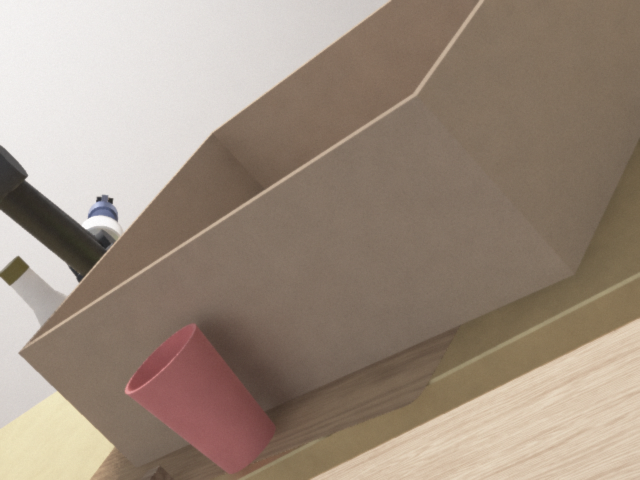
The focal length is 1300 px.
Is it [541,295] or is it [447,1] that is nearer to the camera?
[541,295]

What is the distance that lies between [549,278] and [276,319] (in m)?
0.260

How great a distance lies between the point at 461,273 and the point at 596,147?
0.470 ft

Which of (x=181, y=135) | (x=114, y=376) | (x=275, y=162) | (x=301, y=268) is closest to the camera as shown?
(x=301, y=268)

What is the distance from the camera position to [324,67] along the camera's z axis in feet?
4.628

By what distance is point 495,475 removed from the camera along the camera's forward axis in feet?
9.085

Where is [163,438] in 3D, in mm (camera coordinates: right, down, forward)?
(-154, 195, 1276)

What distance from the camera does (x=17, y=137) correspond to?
4521 millimetres

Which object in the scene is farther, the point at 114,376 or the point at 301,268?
the point at 114,376

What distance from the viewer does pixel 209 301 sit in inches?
43.63

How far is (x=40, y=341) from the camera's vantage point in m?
1.265

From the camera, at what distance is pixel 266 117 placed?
4.907 ft

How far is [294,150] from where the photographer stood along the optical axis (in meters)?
1.509

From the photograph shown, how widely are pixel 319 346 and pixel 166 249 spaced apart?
0.410 metres

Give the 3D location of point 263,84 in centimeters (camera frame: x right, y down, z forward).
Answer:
(-21.6, -59.6, 497.3)

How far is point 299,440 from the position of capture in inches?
41.30

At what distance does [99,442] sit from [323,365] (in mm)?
531
